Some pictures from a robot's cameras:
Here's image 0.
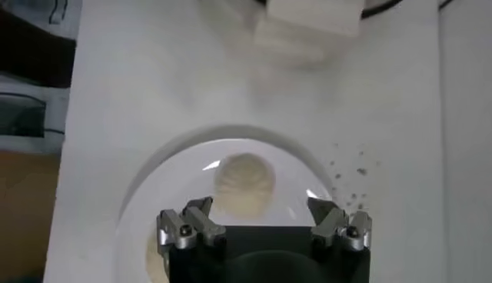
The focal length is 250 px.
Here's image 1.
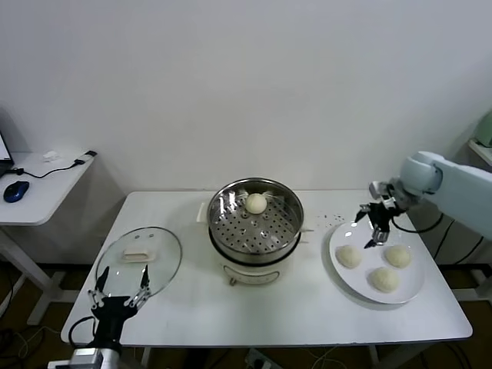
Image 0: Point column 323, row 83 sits 37.6 cm from the camera.
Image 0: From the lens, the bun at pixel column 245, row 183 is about 34.5 cm away.
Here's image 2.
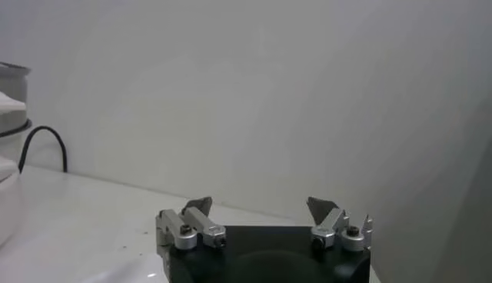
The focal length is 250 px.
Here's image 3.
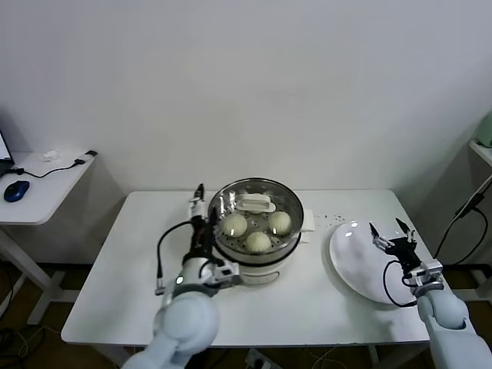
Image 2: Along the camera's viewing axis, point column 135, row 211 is 45.2 cm out.
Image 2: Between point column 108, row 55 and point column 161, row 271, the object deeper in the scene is point column 108, row 55.
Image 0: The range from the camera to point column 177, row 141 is 34.3 cm.
